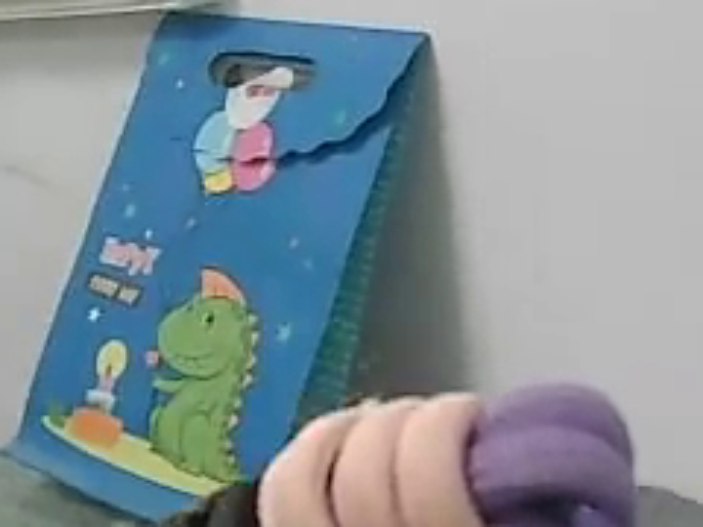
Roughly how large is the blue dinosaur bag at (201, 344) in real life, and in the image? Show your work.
Actual span ~ 26.2 cm
Opposite edges: (143, 520), (308, 25)
Span in pixels = sqrt((308 - 143)**2 + (520 - 25)**2) = 522 px
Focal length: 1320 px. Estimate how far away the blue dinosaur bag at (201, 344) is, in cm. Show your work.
Depth = focal length * actual span / span in pixels = 1320 * 26.2 / 522 = 66.3 cm
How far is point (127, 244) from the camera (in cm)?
70.6
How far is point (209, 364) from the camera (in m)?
0.658
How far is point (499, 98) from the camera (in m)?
0.630
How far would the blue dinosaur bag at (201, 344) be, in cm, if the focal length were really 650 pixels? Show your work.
Depth = focal length * actual span / span in pixels = 650 * 26.2 / 522 = 32.6 cm
